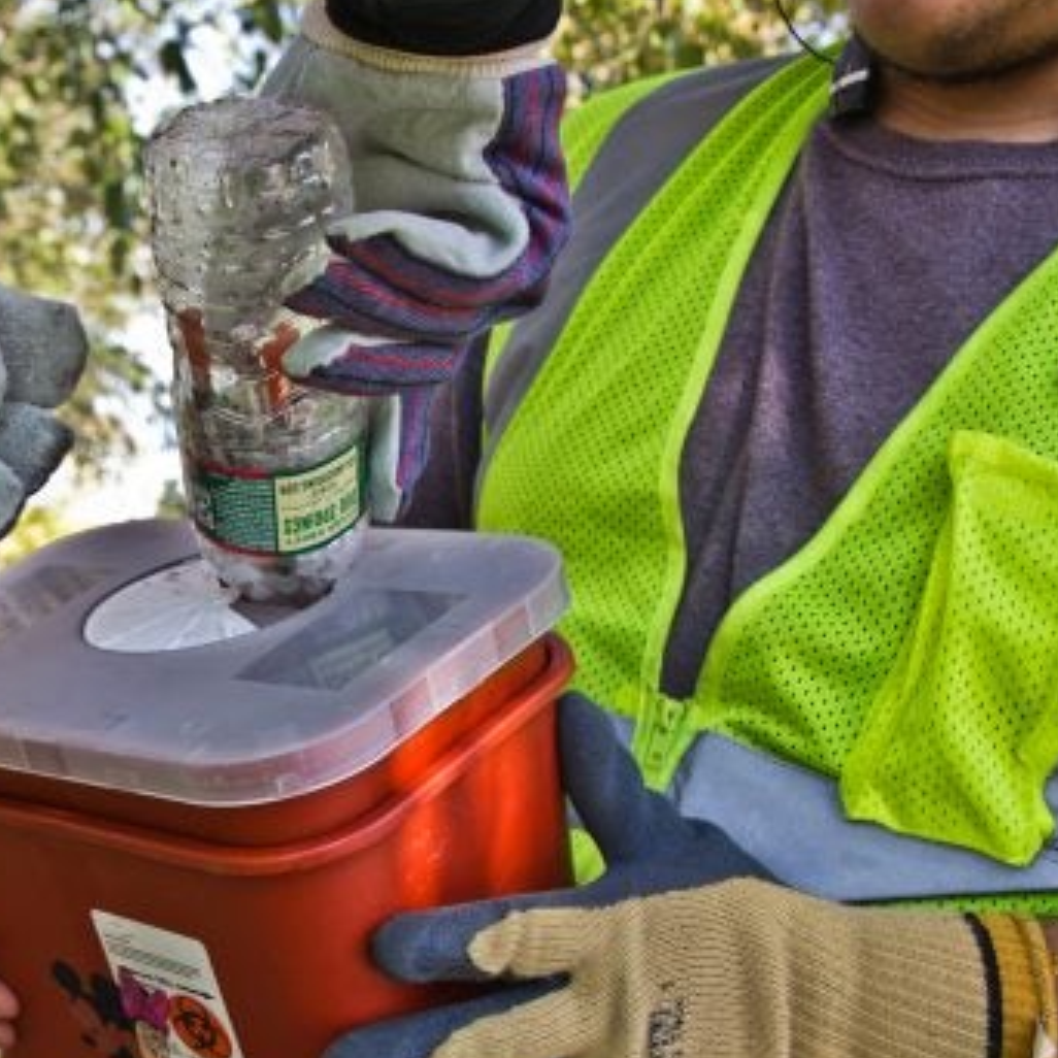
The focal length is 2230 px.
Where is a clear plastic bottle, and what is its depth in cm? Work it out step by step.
Pixel: (239, 338)
Edge pixels: (227, 103), (283, 598)
Size in the image = √((283 − 227)² + (598 − 103)²) = 498 px
Real size ≈ 17.6 cm
Distance = focal length × real size / size in the image = 2230 × 17.6 / 498 = 78.8 cm
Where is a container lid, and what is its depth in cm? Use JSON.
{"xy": [202, 663], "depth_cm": 76.5}
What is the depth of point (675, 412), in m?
0.888
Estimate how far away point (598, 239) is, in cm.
95.2
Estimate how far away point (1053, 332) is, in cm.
81.4
